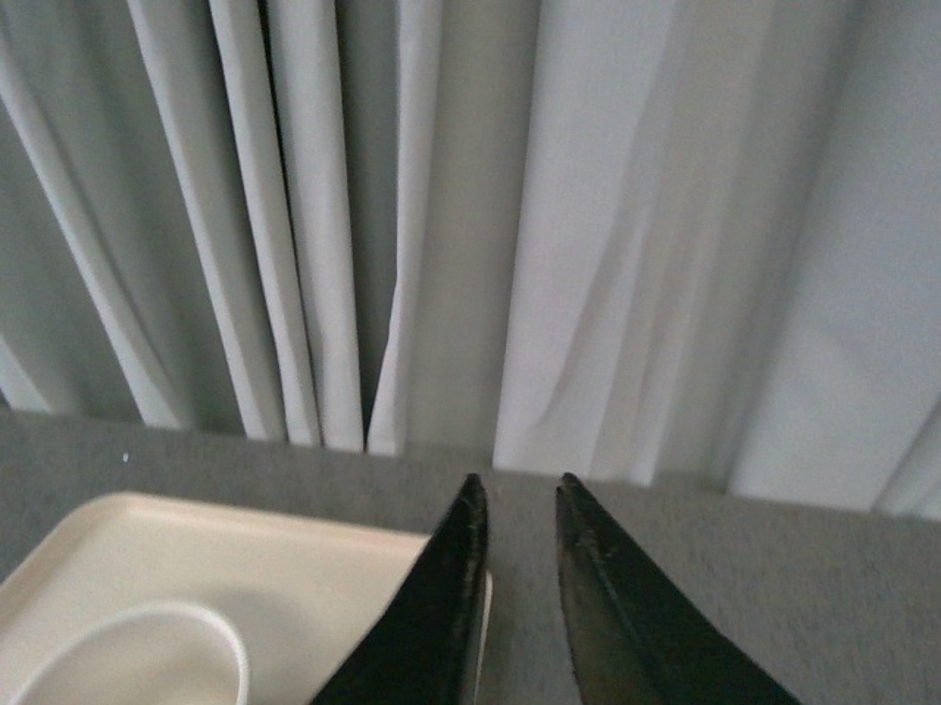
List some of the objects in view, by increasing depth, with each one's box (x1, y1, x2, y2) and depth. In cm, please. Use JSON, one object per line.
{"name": "white cup", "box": [10, 602, 248, 705], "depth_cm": 28.1}
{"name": "white curtain", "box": [0, 0, 941, 518], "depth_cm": 32.7}
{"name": "beige plastic tray", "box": [0, 494, 426, 705], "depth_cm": 37.9}

